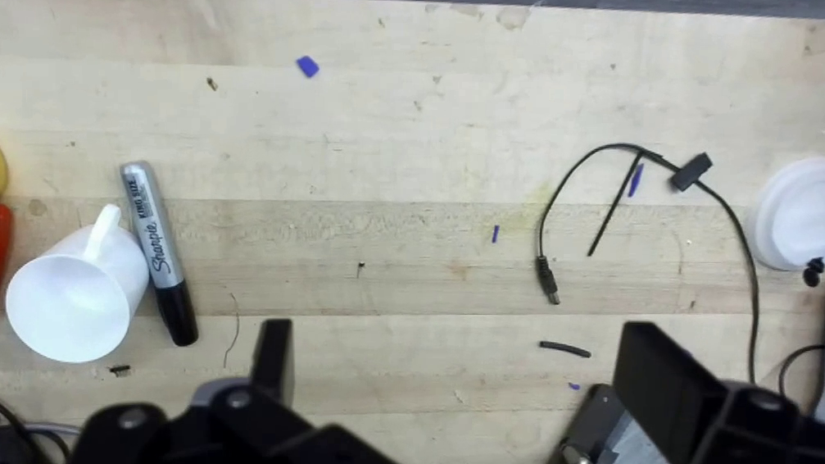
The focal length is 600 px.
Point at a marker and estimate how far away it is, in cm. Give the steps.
Position in the image: (138, 175)
Endpoints: (133, 162), (186, 345)
Span in the image = √((186 - 133)² + (345 - 162)²) = 191 px
True span ≈ 13.8 cm
Distance from the camera = focal length · true span / span in the image = 600 · 13.8 / 191 = 43.4 cm
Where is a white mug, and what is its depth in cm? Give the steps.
Position in the image: (76, 288)
Endpoints: (23, 340), (142, 253)
Span in the image = √((142 - 23)² + (340 - 253)²) = 147 px
True span ≈ 9.3 cm
Distance from the camera = focal length · true span / span in the image = 600 · 9.3 / 147 = 38.0 cm
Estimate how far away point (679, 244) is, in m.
0.48
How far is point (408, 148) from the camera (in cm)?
43.4
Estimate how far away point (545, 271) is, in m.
0.47
